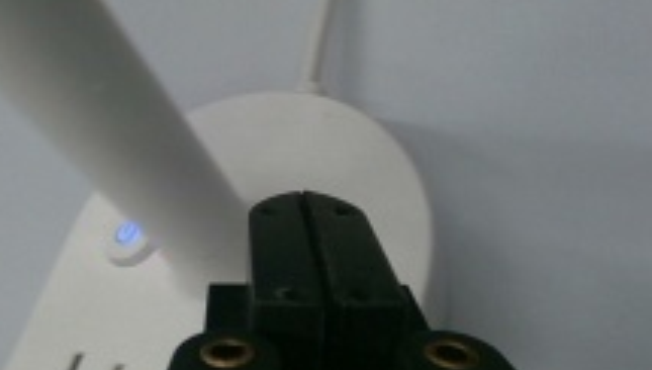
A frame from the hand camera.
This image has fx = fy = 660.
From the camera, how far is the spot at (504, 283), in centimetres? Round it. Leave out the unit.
17
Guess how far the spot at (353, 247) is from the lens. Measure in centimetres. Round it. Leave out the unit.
9
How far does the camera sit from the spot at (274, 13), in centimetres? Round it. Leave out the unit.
24
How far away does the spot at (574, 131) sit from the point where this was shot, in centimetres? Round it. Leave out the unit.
18
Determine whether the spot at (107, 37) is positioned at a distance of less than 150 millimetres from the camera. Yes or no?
yes
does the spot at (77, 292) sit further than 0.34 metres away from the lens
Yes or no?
no
